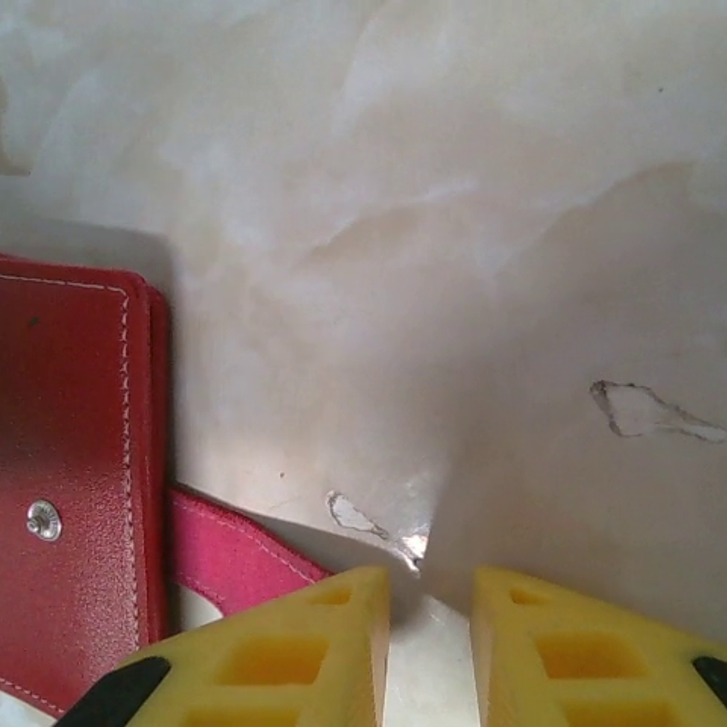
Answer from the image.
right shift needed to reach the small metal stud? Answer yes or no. no
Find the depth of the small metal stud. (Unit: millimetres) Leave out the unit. 122
